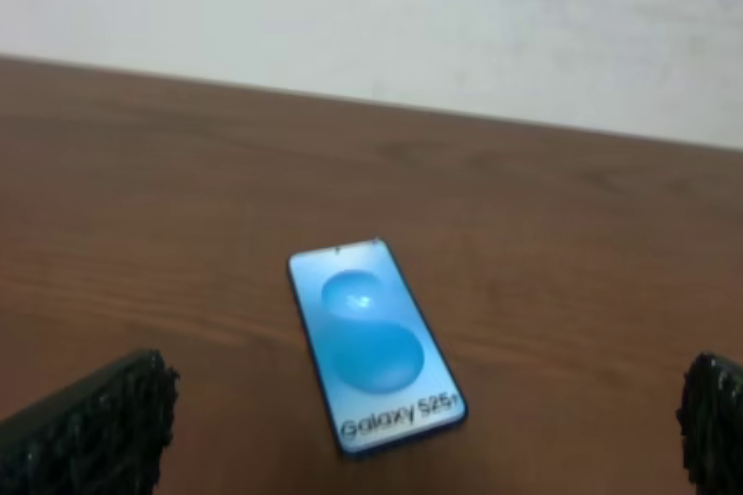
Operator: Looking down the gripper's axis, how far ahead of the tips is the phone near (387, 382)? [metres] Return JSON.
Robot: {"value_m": 0.170}
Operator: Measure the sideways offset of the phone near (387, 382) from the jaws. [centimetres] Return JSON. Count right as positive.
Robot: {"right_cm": -2.5}
